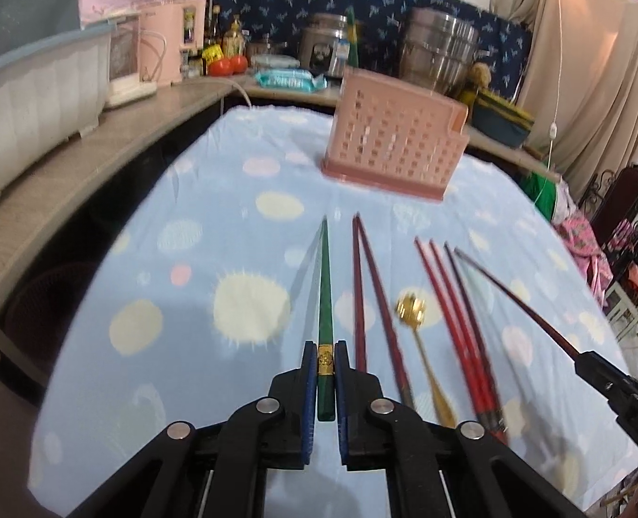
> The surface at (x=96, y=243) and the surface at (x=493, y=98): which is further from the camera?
The surface at (x=493, y=98).
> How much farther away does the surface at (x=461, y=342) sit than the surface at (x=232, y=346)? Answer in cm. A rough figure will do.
Roughly 4 cm.
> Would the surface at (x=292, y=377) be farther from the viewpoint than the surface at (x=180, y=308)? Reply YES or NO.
NO.
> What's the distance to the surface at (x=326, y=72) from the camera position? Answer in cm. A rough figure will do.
Roughly 88 cm.
